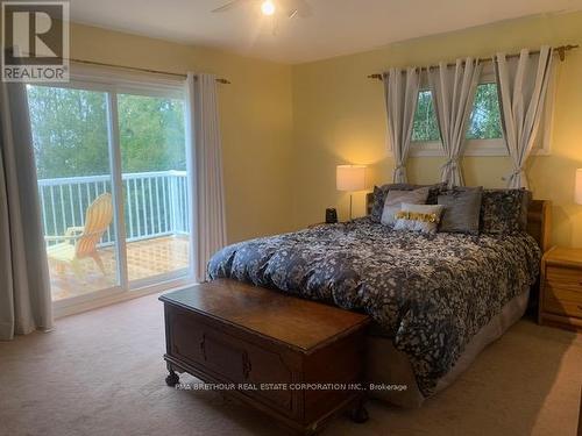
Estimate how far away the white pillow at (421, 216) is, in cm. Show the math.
Edges: (395, 215), (440, 220)
True size ~ 35.9 cm
Size in pixels = sqrt((440 - 395)**2 + (220 - 215)**2) = 45 px
Focal length ~ 440 px
Distance from the camera = focal length * true size / size in pixels = 440 * 35.9 / 45 = 351.0 cm
